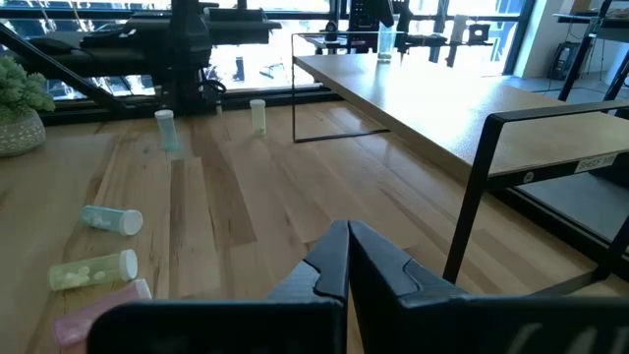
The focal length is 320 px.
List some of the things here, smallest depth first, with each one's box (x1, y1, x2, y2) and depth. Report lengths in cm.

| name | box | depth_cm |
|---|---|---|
| clear bottle | [53, 279, 151, 347] | 24.8 |
| clear bottle | [48, 250, 138, 291] | 28.2 |
| clear bottle | [81, 206, 143, 236] | 33.5 |
| green potted plant | [0, 56, 54, 156] | 47.3 |
| clear bottle | [250, 99, 266, 136] | 59.8 |

